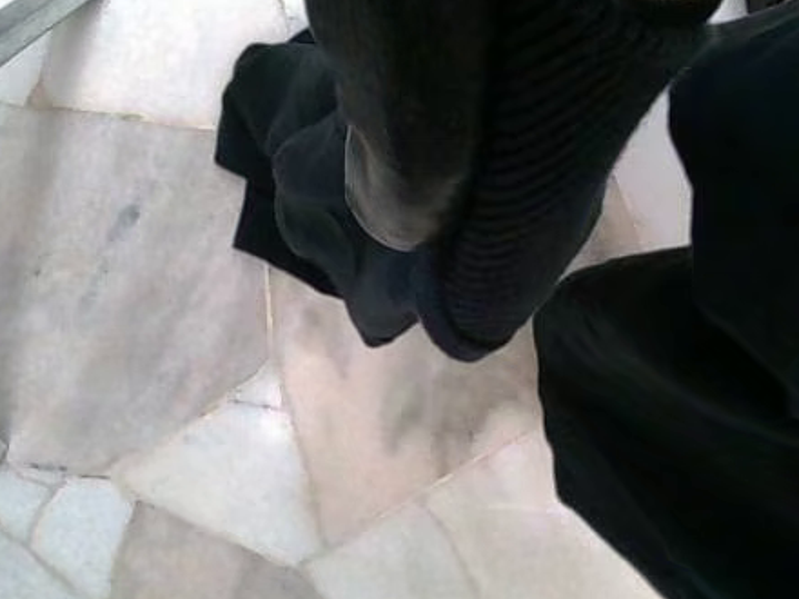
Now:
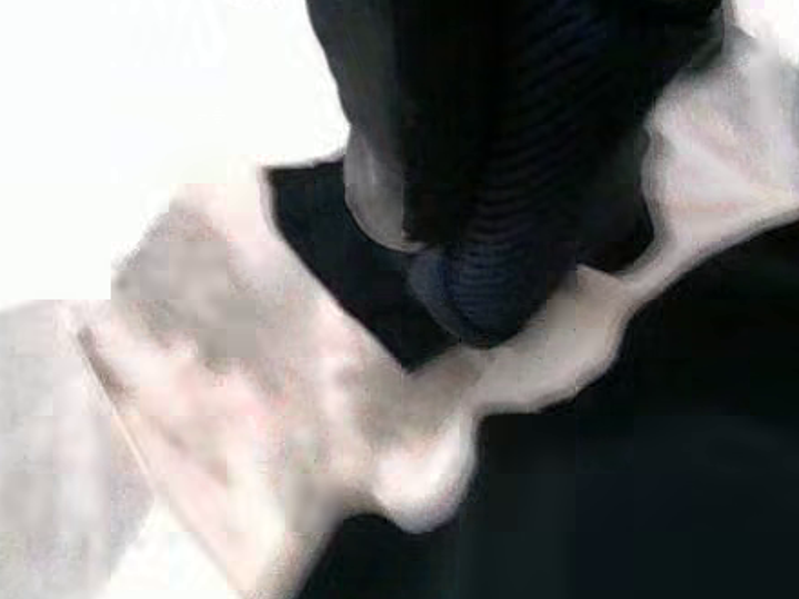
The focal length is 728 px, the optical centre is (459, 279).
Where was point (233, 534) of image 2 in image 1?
[327, 426]
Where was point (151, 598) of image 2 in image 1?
[224, 454]
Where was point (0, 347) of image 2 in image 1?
[187, 164]
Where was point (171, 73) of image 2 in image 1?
out of view
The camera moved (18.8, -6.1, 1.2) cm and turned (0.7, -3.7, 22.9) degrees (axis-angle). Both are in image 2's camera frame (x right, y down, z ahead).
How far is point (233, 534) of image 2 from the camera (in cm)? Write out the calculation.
Match in image 1: (327, 426)
Lens distortion: small
Corrected for the turn = (327, 426) rotated by (-0.7, 3.7, -22.9) degrees = (442, 464)
Shift in x = 442 − 233 = 209 px
Pixels from centre = 442 − 459 = -17 px
Depth = (focal length × move right − pixels from centre × move ahead) ÷ shift = (728 × 18.8 − (-17) × 1.2) ÷ 209 = (13686.4 − (-20.4)) ÷ 209 = 13706.8 ÷ 209 = 65.6 cm
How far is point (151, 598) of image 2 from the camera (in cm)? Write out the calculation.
Match in image 1: (224, 454)
Lens distortion: small
Corrected for the turn = (224, 454) rotated by (-0.7, 3.7, -22.9) degrees = (360, 528)
Shift in x = 360 − 151 = 209 px
Pixels from centre = 360 − 459 = -99 px
Depth = (focal length × move right − pixels from centre × move ahead) ÷ shift = (728 × 18.8 − (-99) × 1.2) ÷ 209 = (13686.4 − (-118.8)) ÷ 209 = 13805.2 ÷ 209 = 66.1 cm
